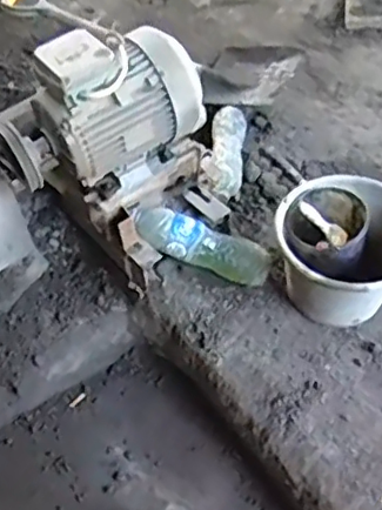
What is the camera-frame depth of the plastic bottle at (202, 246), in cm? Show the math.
Opposite edges: (134, 218), (268, 273)
True span across the view ≈ 29.9 cm
Span in the image = √((268 − 134)² + (273 − 218)²) = 145 px
Focal length ≈ 660 px
Depth = focal length × true span ÷ span in the image = 660 × 29.9 ÷ 145 = 136.1 cm
